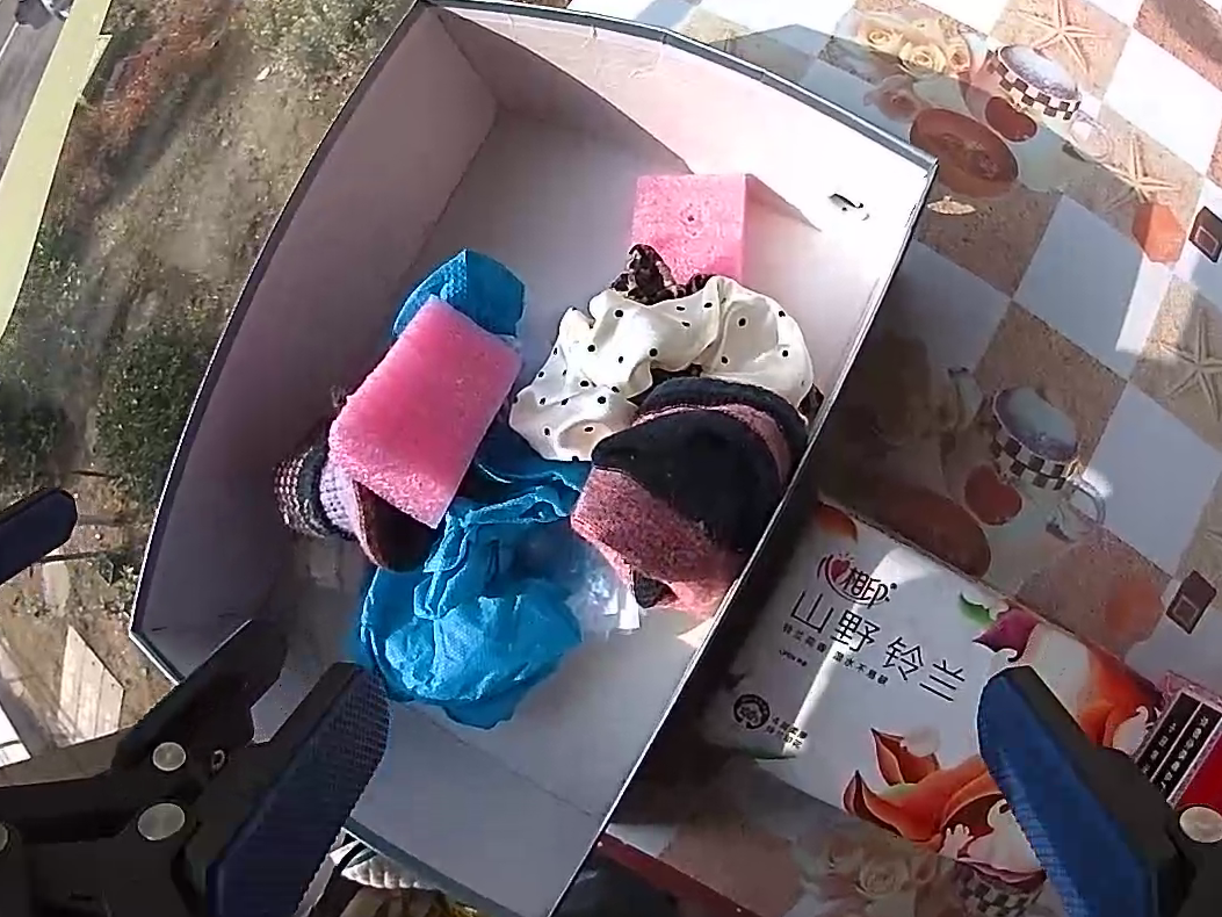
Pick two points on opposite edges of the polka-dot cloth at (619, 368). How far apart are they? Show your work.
Actual size ≈ 9.7 cm
Endpoints: (518, 393), (796, 325)
Apparent size = sqrt((796 - 518)^2 + (393 - 325)^2) = 286 px
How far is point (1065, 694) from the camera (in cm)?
20.8
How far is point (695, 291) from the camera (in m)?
0.246
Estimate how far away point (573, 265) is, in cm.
30.3
